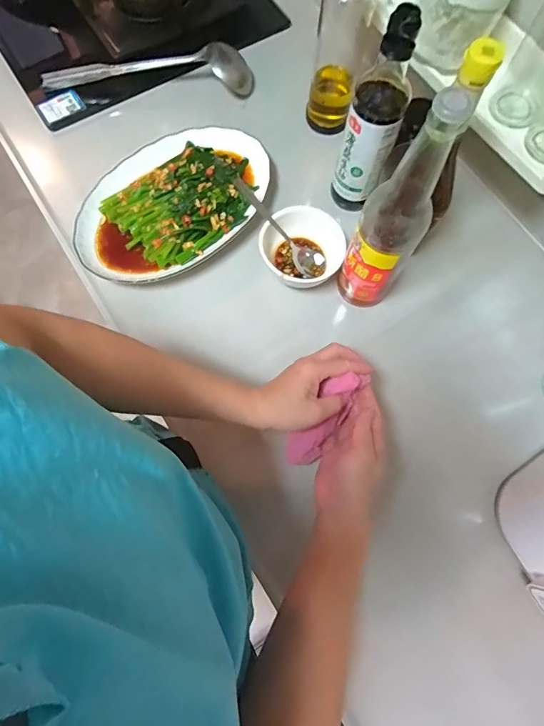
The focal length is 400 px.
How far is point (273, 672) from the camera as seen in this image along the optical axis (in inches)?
12.59

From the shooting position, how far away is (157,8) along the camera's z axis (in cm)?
67.3

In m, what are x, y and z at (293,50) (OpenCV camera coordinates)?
(0.035, -0.512, 0.660)

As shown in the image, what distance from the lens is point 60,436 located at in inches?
7.63

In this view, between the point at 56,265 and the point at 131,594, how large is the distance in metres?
1.607

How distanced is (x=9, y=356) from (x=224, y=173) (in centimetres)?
47.7

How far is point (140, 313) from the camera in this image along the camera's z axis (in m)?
0.549

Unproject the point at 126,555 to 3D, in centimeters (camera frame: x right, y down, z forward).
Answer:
(-7.6, 10.1, 21.1)

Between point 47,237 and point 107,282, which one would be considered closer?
point 107,282

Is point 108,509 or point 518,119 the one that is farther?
point 518,119

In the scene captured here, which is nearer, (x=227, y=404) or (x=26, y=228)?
(x=227, y=404)

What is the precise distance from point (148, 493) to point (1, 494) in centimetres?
8.4

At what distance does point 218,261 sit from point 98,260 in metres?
0.160

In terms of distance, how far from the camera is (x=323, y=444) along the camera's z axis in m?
0.464

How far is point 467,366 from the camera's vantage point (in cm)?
53.9

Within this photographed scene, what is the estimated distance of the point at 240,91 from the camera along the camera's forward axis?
63.6cm

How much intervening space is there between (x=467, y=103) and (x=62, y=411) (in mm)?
331

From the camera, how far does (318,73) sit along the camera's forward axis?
1.937ft

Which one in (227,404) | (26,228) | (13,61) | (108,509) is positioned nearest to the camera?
(108,509)

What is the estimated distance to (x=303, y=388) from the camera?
0.397m

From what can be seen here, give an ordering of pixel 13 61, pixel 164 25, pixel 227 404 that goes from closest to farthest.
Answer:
pixel 227 404
pixel 164 25
pixel 13 61

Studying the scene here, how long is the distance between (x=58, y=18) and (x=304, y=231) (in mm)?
963

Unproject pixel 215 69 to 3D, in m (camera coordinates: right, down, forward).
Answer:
(-0.087, -0.447, 0.614)
